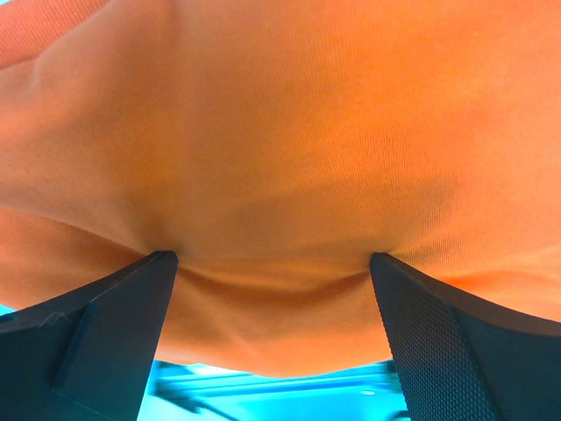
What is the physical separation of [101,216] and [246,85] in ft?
0.245

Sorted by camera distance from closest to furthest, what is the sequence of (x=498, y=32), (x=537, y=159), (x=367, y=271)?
1. (x=498, y=32)
2. (x=537, y=159)
3. (x=367, y=271)

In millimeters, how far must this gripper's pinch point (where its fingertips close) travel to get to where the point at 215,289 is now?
29

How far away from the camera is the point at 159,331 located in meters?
0.130

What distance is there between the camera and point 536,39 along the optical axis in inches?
3.60

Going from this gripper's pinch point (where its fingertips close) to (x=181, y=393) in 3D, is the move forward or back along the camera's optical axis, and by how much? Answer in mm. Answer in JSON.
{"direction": "forward", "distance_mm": 190}

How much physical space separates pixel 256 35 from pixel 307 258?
8.3cm

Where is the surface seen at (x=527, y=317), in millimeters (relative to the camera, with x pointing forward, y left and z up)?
(77, -57, -24)

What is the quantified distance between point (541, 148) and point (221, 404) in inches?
14.80

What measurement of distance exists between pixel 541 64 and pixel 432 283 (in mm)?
69

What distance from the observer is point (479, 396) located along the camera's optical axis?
0.228 ft

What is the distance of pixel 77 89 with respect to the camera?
0.103 m

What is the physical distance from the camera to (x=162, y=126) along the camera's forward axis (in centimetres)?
11.2

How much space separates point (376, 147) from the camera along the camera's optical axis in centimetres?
11.2

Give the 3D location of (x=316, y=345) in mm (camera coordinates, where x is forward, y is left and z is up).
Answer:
(164, -20, -63)

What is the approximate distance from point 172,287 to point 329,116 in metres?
0.095

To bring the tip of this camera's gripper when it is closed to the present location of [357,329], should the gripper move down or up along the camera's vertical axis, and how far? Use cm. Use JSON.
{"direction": "down", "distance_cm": 3.5}

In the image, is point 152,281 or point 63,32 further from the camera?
point 152,281

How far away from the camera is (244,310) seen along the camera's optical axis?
15.5 cm

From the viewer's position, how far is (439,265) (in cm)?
13.0

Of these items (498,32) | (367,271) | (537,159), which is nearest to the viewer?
(498,32)

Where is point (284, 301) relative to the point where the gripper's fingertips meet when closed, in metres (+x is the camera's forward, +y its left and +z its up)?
(0.004, -0.006, -0.021)

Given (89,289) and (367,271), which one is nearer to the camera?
(89,289)

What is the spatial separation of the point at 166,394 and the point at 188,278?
0.244 metres

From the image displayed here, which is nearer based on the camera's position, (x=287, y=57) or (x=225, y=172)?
(x=287, y=57)

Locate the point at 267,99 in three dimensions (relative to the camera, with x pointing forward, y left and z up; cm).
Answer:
(10.4, 0.2, 3.5)

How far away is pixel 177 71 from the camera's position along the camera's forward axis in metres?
0.102
